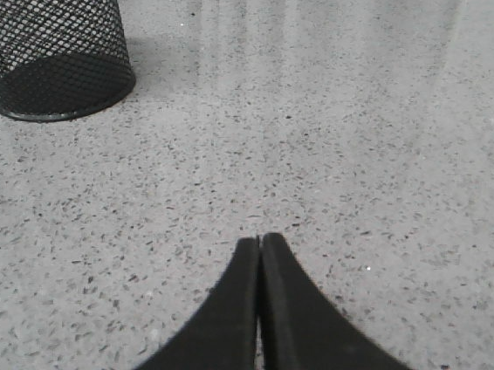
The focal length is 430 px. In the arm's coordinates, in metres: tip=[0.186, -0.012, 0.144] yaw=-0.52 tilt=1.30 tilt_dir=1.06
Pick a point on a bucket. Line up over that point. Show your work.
Bucket: at (54, 34)
Spot straight below the gripper: (267, 339)
Gap right in the image ~ -0.107 m
Gap up in the image ~ 0.144 m
Image right, in the arm's axes = (cos(yaw), sin(yaw)) = (cos(-0.52), sin(-0.52)) = (0.868, -0.497)
Image up, in the arm's axes = (-sin(yaw), cos(yaw)) = (0.497, 0.868)
Move = gap right * image right + gap up * image up = -0.107 * (0.868, -0.497) + 0.144 * (0.497, 0.868) = (-0.021, 0.178) m
Goal = tip + move = (0.186, -0.012) + (-0.021, 0.178) = (0.165, 0.166) m
Length of the move = sqrt((-0.021)**2 + 0.178**2) = 0.179 m
Lined up before the move (within 0.02 m)? 0.179 >= 0.02, so no
